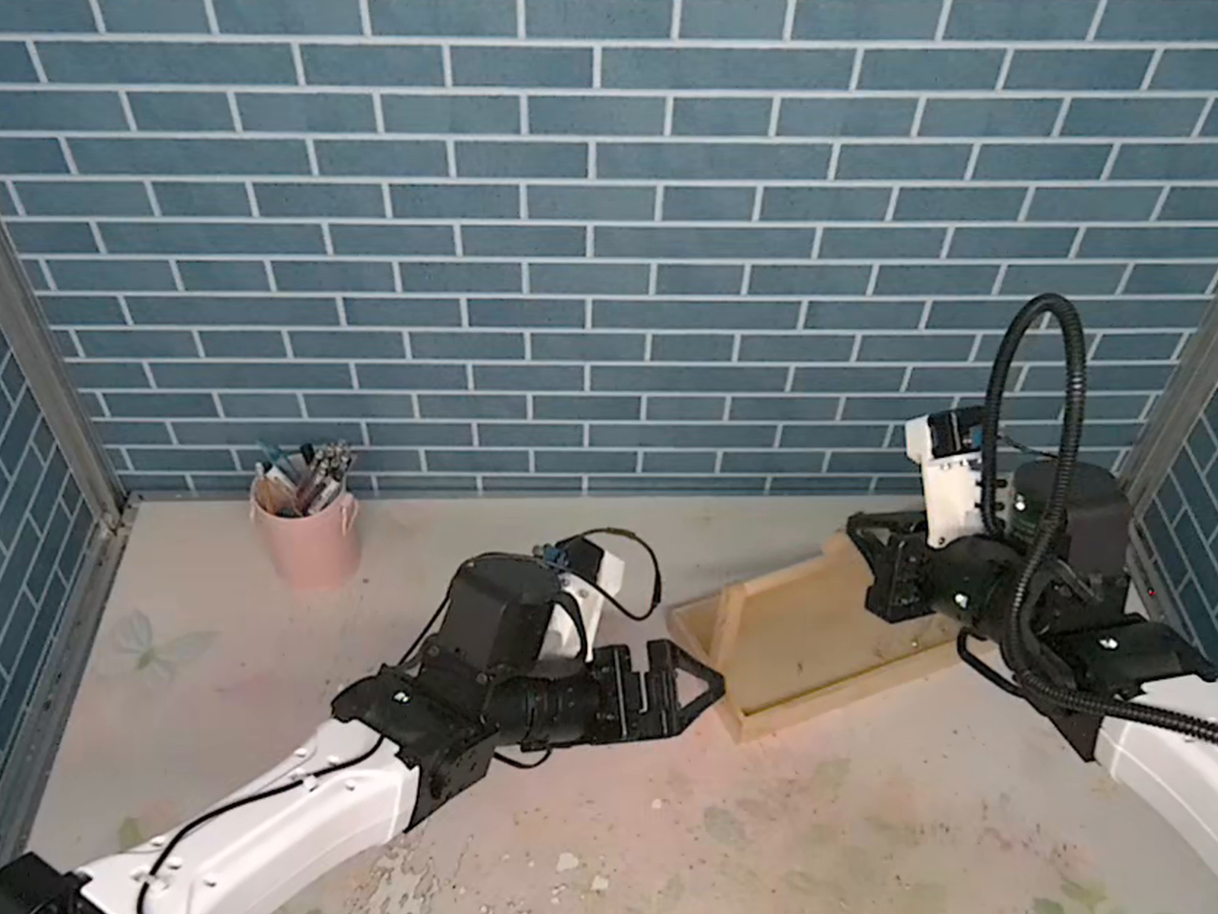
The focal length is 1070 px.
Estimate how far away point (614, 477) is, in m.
1.26
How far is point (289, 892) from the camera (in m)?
0.54
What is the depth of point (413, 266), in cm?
103.9
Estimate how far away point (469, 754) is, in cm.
62.6
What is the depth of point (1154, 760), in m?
0.56
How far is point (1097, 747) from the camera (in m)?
0.60
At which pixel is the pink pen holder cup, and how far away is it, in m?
(316, 551), 1.113 m
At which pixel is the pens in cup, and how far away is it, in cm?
(286, 486), 110.2 cm
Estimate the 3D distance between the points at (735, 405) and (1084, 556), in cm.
58.9
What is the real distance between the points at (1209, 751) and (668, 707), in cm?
30.9
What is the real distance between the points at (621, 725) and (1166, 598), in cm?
81.3
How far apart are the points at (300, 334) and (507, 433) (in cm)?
24.6
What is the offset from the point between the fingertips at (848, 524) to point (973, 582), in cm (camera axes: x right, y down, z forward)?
5.1, 4.7, -12.5
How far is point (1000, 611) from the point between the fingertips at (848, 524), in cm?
17.0
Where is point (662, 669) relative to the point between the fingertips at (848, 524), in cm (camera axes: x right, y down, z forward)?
-15.3, 10.5, -11.8
